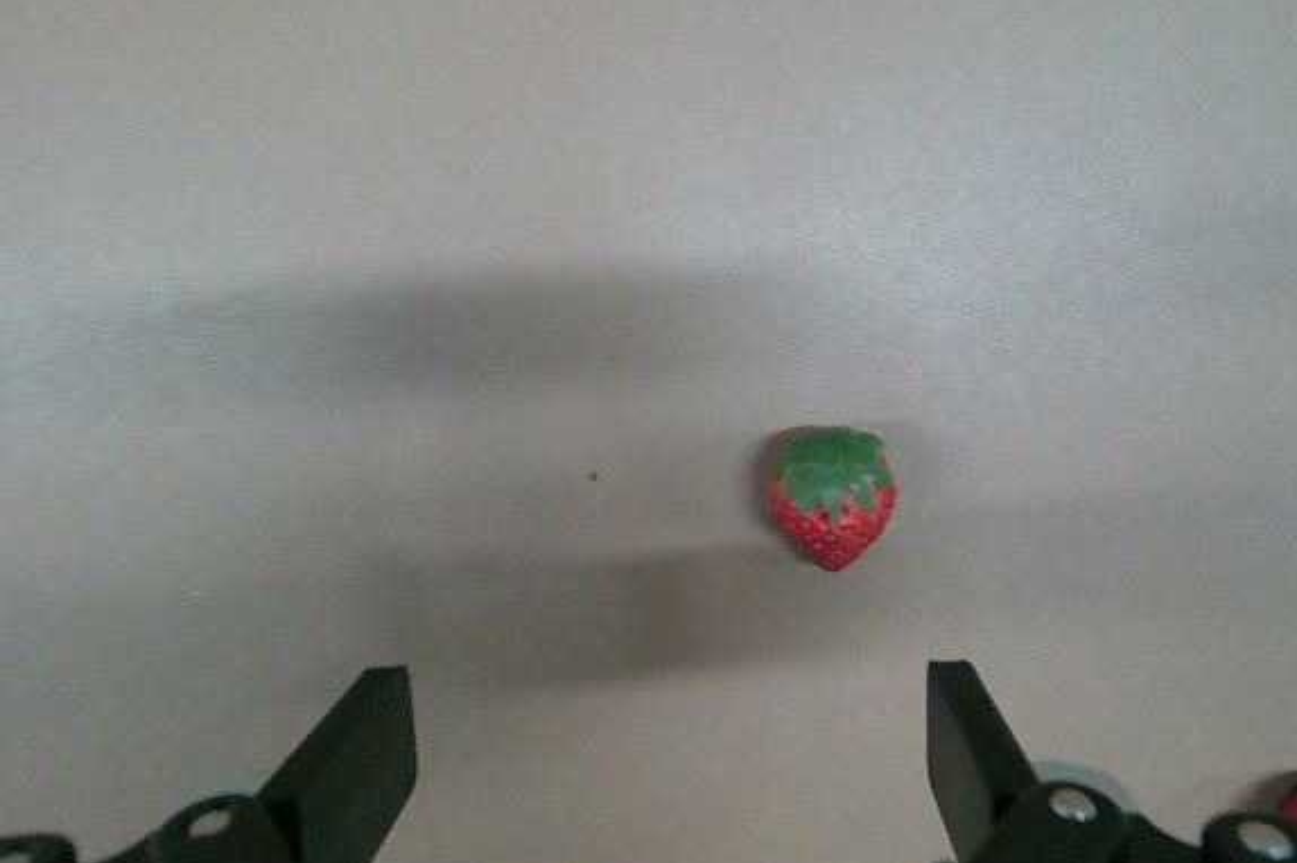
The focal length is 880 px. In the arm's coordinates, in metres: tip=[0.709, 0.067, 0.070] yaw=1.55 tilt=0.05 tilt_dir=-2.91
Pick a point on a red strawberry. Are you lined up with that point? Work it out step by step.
Red strawberry: at (830, 491)
Spot straight below the gripper: (690, 560)
Offset right in the picture ≈ 0.036 m
Offset up in the picture ≈ 0.023 m
Picture right, in the arm's axes = (cos(yaw), sin(yaw)) = (cos(1.55), sin(1.55)) = (0.021, 1.000)
Picture up, in the arm's axes = (-sin(yaw), cos(yaw)) = (-1.000, 0.021)
Move = offset right · picture right + offset up · picture up = 0.036 · (0.021, 1.000) + 0.023 · (-1.000, 0.021) = (-0.022, 0.036) m
Target = tip + move = (0.709, 0.067) + (-0.022, 0.036) = (0.687, 0.103) m
Distance to move = √((-0.022)² + 0.036²) = 0.042 m
Lined up (within 0.02 m)? 0.042 ≥ 0.02, so no
